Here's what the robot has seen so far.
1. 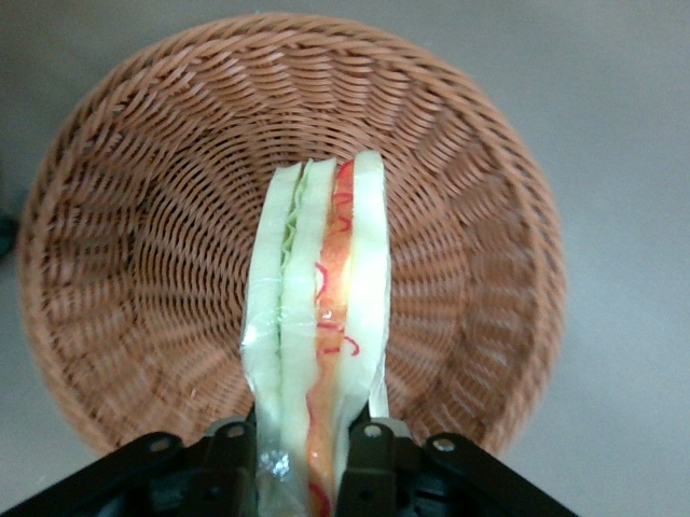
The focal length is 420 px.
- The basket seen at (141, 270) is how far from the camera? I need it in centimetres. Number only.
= 26.2
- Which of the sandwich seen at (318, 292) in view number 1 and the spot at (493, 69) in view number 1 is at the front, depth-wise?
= sandwich seen at (318, 292) in view number 1
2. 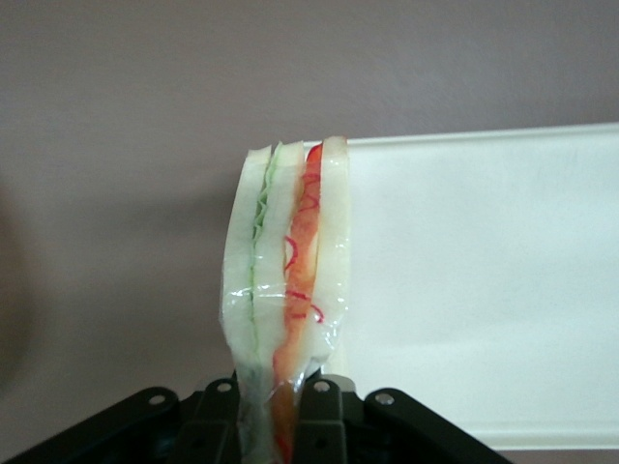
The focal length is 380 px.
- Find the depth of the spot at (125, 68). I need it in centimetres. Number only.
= 27.6
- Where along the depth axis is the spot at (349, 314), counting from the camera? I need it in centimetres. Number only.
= 31.0
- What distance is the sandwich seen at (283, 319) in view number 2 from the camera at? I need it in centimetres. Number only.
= 13.1
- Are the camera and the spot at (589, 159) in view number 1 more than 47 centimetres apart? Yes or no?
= no
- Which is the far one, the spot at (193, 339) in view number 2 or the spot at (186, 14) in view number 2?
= spot at (193, 339) in view number 2
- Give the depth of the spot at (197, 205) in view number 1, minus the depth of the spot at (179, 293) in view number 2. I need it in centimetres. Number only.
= -6.1
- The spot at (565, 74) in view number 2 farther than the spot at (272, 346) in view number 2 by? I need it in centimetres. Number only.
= 13.8
